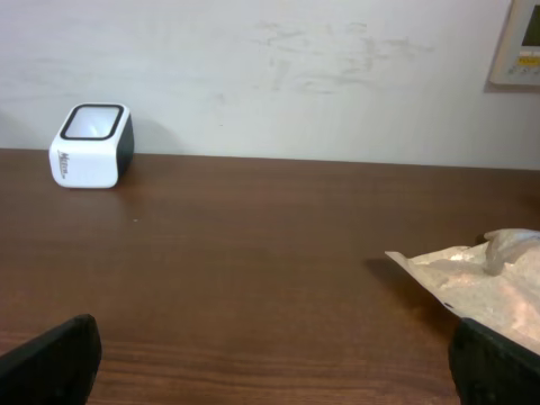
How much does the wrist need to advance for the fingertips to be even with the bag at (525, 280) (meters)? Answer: Roughly 0.203 m ahead of the tips.
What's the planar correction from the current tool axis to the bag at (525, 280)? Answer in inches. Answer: Move the gripper 9.1 in to the right and 5.3 in down.
